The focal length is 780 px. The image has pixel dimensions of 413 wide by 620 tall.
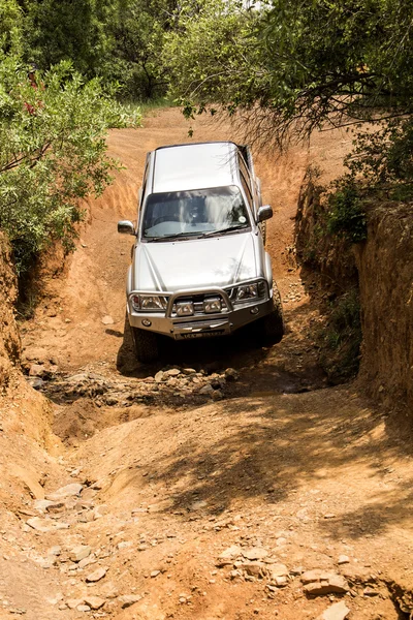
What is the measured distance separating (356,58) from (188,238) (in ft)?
10.6

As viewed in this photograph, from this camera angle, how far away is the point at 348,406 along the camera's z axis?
297 inches

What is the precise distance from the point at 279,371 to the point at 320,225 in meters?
2.63

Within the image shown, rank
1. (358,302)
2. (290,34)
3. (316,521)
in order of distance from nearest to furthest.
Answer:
1. (316,521)
2. (290,34)
3. (358,302)

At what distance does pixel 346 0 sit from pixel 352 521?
251 inches

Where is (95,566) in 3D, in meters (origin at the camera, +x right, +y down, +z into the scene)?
(-0.78, 1.79, 5.43)

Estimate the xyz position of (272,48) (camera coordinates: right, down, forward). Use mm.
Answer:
(675, -2694, 7988)

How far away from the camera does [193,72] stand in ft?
39.4

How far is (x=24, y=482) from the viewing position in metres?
6.87

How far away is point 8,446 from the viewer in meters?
7.46

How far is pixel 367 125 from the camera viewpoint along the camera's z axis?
1647 centimetres

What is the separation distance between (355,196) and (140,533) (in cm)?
489

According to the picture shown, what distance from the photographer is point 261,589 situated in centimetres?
445

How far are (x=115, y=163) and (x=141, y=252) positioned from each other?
356 centimetres

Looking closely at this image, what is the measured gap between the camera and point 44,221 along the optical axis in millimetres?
12391

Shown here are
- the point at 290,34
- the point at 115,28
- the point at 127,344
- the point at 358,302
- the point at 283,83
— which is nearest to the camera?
the point at 290,34

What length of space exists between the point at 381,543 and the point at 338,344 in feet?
19.5

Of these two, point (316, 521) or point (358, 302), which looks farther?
point (358, 302)

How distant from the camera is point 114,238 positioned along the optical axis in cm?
1603

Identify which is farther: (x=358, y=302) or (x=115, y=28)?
(x=115, y=28)

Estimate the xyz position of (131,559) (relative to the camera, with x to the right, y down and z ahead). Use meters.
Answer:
(-0.51, 1.69, 5.27)

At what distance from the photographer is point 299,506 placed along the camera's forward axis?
5406mm

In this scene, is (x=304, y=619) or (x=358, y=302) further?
(x=358, y=302)
